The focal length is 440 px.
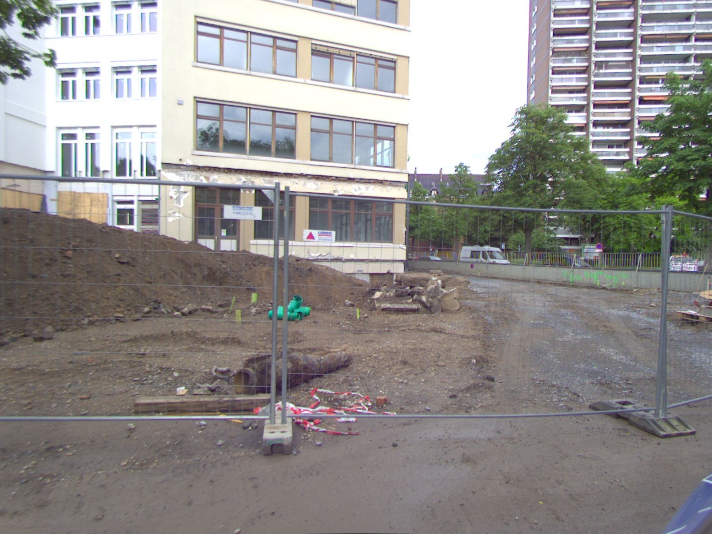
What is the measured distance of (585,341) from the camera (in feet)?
28.0

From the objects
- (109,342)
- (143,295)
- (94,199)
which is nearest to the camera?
(109,342)

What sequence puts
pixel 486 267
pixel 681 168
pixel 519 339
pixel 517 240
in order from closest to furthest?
pixel 519 339, pixel 681 168, pixel 486 267, pixel 517 240

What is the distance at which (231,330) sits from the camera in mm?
8013

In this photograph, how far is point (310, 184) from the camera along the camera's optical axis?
941 inches

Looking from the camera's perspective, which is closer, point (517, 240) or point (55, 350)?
point (55, 350)

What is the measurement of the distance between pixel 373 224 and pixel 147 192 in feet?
46.5

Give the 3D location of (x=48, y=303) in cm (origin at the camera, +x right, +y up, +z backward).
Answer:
(-568, -65, -826)

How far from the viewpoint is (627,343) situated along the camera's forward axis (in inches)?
329

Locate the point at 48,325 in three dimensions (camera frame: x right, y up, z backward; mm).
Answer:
(-5349, -975, -7771)

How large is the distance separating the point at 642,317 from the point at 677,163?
1352 cm

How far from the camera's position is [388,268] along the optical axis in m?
25.7

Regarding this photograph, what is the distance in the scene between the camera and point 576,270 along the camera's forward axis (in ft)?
82.2

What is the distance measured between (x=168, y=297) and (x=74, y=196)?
2284 cm

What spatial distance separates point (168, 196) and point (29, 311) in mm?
14653

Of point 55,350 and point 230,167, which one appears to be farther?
point 230,167

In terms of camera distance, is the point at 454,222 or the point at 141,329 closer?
the point at 141,329

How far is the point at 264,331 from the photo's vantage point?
8221 mm

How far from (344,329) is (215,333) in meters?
2.46

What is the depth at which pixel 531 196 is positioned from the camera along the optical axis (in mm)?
31269

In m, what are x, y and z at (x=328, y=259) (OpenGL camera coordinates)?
(-1.53, 0.42, -24.37)

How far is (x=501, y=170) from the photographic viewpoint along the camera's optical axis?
32.6 meters

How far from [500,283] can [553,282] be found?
12.6 ft
